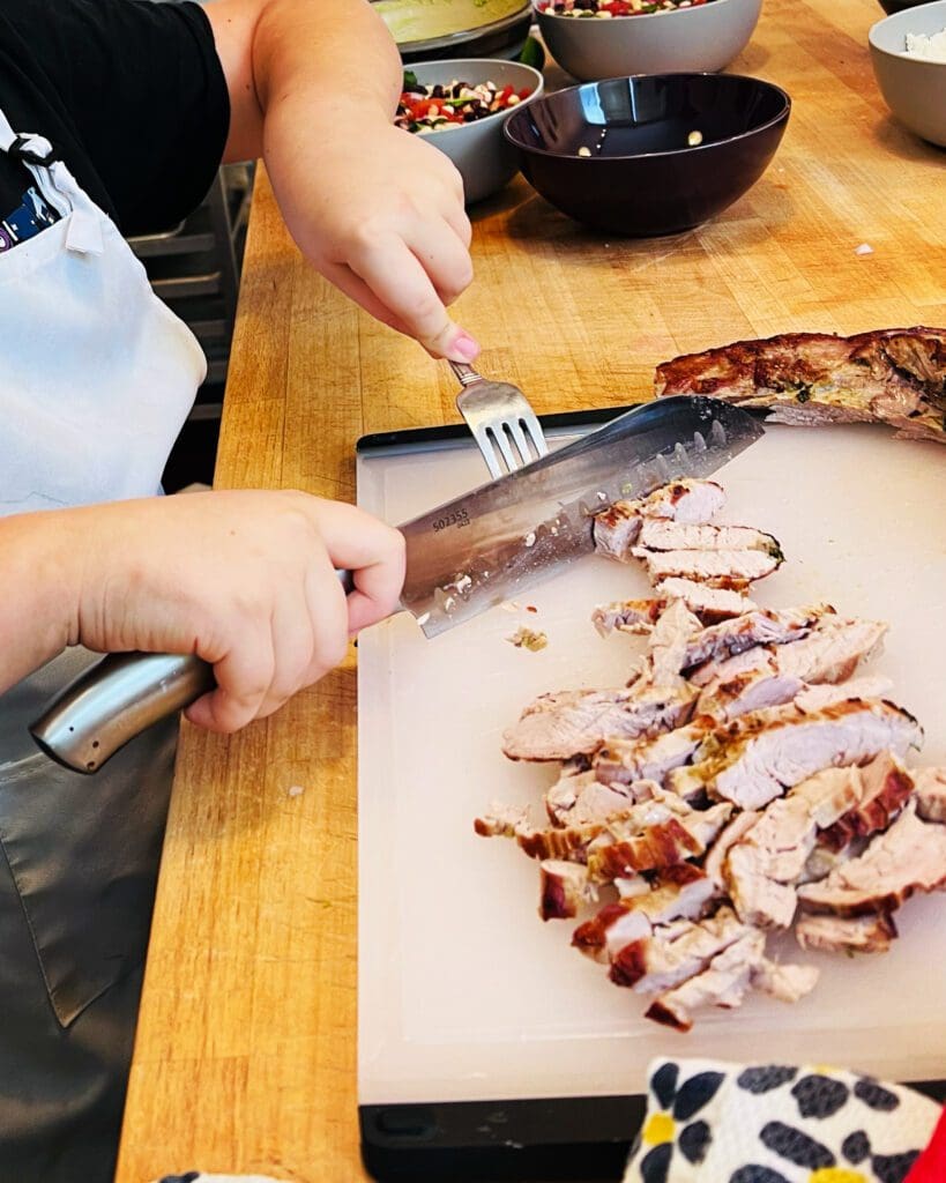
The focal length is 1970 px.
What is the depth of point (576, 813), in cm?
71.3
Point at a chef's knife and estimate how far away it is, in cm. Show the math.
Pixel: (444, 557)
Opposite edges: (42, 746), (745, 415)
Span in pixels = √((745 − 42)² + (746 − 415)²) = 777 px
True span ≈ 32.8 cm
Distance from the camera = focal length × true span / span in pixels = 1970 × 32.8 / 777 = 83.2 cm
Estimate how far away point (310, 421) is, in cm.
96.4
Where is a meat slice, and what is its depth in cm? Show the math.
Pixel: (792, 748)
Opposite edges: (667, 781), (913, 720)
Span in pixels = √((913 − 667)² + (781 − 720)²) = 253 px
True span ≈ 9.1 cm
Distance from the camera = focal length × true span / span in pixels = 1970 × 9.1 / 253 = 70.9 cm
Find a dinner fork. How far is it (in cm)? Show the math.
Pixel: (499, 422)
Opposite edges: (453, 361), (528, 462)
Span in pixels = √((528 − 453)² + (462 − 361)²) = 126 px
True span ≈ 5.6 cm
Distance from the camera = focal length × true span / span in pixels = 1970 × 5.6 / 126 = 87.6 cm
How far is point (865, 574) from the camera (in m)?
0.821
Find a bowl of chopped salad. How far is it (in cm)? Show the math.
Pixel: (468, 114)
Opposite edges: (441, 61), (504, 184)
Span in pixels = √((504 − 441)² + (184 − 61)²) = 138 px
True span ≈ 8.2 cm
Distance from the camera = focal length × true span / span in pixels = 1970 × 8.2 / 138 = 117.1 cm
